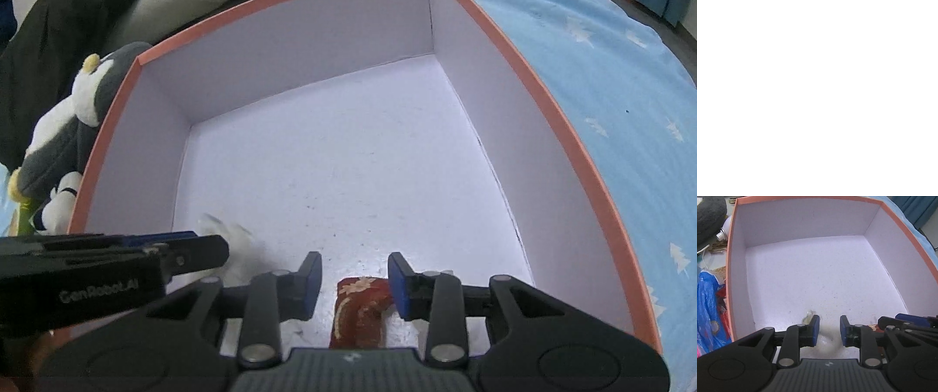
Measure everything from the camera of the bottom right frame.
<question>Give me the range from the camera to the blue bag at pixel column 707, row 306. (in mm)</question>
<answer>165 mm</answer>
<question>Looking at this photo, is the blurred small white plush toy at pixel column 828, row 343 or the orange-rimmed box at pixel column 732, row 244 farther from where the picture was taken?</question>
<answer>The blurred small white plush toy</answer>
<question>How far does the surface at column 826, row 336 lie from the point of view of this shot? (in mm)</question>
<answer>228 mm</answer>
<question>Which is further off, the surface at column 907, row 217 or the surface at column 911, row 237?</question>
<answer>The surface at column 907, row 217</answer>
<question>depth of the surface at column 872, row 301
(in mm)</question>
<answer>279 mm</answer>
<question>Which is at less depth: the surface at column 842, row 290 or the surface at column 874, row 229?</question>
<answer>The surface at column 842, row 290</answer>
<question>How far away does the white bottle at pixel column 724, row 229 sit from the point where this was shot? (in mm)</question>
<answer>237 mm</answer>
